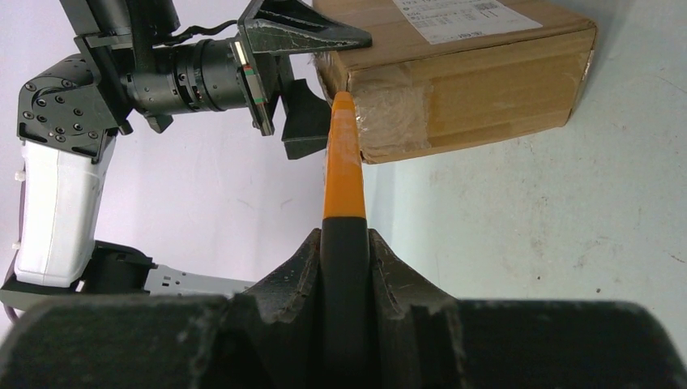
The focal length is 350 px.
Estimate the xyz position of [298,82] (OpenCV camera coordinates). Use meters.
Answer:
(-0.047, -0.111, 0.343)

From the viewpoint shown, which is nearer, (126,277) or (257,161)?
(126,277)

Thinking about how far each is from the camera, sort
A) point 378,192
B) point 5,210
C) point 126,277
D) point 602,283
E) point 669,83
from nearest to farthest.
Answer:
1. point 669,83
2. point 602,283
3. point 126,277
4. point 378,192
5. point 5,210

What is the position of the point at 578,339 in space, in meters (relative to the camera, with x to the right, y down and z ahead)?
(0.022, 0.013, 0.032)

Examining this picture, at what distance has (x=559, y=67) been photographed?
230 mm

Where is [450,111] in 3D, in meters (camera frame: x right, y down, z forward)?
(0.071, -0.057, 0.235)

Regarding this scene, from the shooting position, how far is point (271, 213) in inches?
32.67

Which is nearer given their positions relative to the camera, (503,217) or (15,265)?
(503,217)

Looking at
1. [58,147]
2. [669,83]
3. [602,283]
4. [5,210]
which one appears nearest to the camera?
[669,83]

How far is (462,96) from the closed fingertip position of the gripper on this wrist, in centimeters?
14.0

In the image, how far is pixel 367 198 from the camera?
0.64 m

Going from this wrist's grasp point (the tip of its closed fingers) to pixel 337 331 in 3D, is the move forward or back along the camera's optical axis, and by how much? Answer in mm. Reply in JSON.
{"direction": "back", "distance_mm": 62}

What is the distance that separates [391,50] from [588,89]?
14.8cm

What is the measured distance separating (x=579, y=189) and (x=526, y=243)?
6.3 centimetres

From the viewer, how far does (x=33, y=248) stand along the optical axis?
0.34 m

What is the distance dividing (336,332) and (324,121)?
0.23m

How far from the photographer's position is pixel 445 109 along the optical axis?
0.23m

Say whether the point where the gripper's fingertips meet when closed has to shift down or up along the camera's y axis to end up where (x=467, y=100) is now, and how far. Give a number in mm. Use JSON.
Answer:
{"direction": "up", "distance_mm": 81}

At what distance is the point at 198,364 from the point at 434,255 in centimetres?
40.7

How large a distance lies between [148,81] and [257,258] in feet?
1.96

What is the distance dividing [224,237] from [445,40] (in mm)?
696

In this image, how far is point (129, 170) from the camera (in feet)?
2.39

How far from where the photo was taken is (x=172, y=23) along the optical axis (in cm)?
28.0

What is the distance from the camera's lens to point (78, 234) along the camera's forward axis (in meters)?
0.35

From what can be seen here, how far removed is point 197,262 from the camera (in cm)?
78.1

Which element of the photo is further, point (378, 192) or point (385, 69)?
point (378, 192)

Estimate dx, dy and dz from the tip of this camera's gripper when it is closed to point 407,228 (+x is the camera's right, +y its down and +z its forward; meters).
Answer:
(0.086, 0.028, 0.340)
